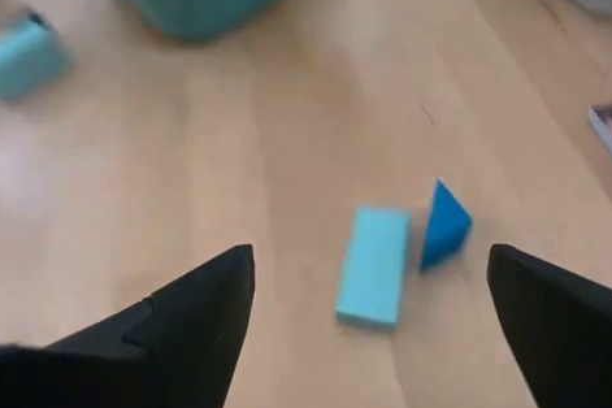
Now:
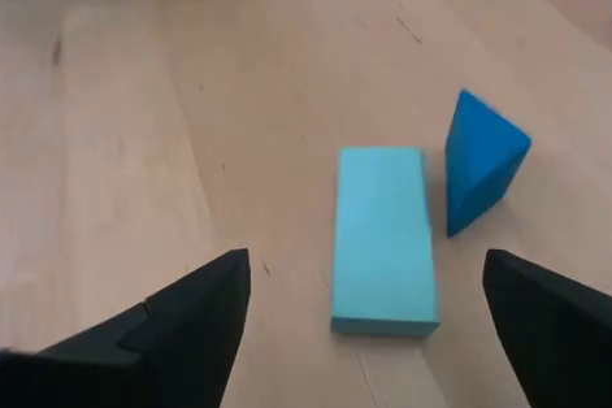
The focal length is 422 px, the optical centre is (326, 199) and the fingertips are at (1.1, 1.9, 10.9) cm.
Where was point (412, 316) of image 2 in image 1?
[383, 317]
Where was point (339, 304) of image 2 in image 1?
[341, 304]
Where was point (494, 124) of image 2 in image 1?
[452, 206]
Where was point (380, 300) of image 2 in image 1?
[363, 307]
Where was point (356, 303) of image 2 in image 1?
[351, 305]
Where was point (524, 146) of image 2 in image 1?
[465, 224]
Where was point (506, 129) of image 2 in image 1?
[458, 211]
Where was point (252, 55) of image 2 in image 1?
[314, 124]
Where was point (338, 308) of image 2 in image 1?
[340, 306]
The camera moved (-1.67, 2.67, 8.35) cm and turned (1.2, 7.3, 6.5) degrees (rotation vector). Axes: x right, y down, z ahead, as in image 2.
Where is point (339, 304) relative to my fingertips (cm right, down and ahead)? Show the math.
In image 1: (341, 304)
Lens distortion: small
Without the rotation = (341, 304) rotated by (-1.2, -7.3, -6.5) degrees = (300, 314)
Parallax in x = 300 - 339 = -39 px
Pixels from centre = 300 - 326 = -26 px
Depth = (focal length · move right - pixels from centre · move ahead) / parallax = (422 · (-1.67) - (-26) · 8.35) / (-39) = (-704.74 - (-217.1)) / (-39) = -487.64 / (-39) = 12.5 cm
Right of the camera = (x - centre x) · depth / focal length = (339 - 326) · 12.5 / 422 = 0.4 cm
Down from the camera = (y - centre y) · depth / focal length = (304 - 199) · 12.5 / 422 = 3.1 cm
From the fingertips = (right, down, depth) - fingertips = (0.4, 3.1, 12.5) - (1.1, 1.9, 10.9) = (-0.7, 1.2, 1.6) cm
If I closed now, would that point be between the fingertips? maybe
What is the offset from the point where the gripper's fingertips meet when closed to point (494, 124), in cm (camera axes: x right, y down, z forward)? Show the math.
In image 1: (452, 206)
Lens distortion: small
Without the rotation = (452, 206) rotated by (-1.2, -7.3, -6.5) degrees = (396, 204)
Parallax in x = 396 - 494 = -98 px
Pixels from centre = 396 - 326 = 70 px
Depth = (focal length · move right - pixels from centre · move ahead) / parallax = (422 · (-1.67) - 70 · 8.35) / (-98) = (-704.74 - 584.5) / (-98) = -1289.24 / (-98) = 13.2 cm
Right of the camera = (x - centre x) · depth / focal length = (494 - 326) · 13.2 / 422 = 5.3 cm
Down from the camera = (y - centre y) · depth / focal length = (124 - 199) · 13.2 / 422 = -2.3 cm
From the fingertips = (right, down, depth) - fingertips = (5.3, -2.3, 13.2) - (1.1, 1.9, 10.9) = (4.2, -4.2, 2.3) cm
If I closed now, would that point be between the fingertips? no
